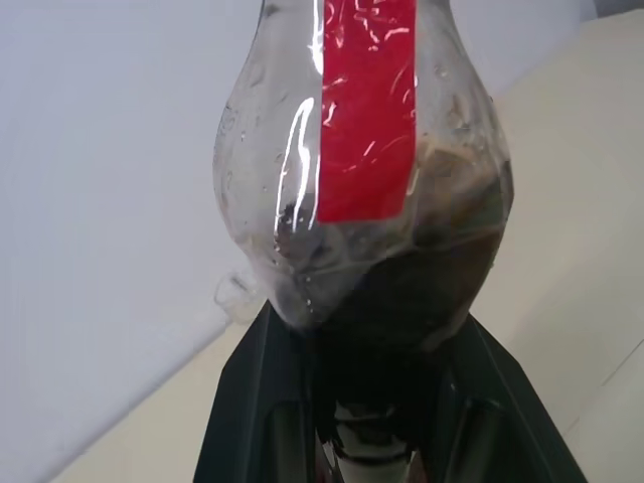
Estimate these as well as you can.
sensor-to-pixel 224,327 distance ... 53.6 centimetres.
sensor-to-pixel 414,445 distance ... 7.4 centimetres.
sensor-to-pixel 433,341 distance ... 6.5 centimetres.
sensor-to-pixel 269,304 distance ... 7.7 centimetres.
sensor-to-pixel 430,339 distance ... 6.4 centimetres.
sensor-to-pixel 141,411 distance ... 49.4 centimetres.
viewer distance to pixel 405,456 ... 7.5 centimetres.
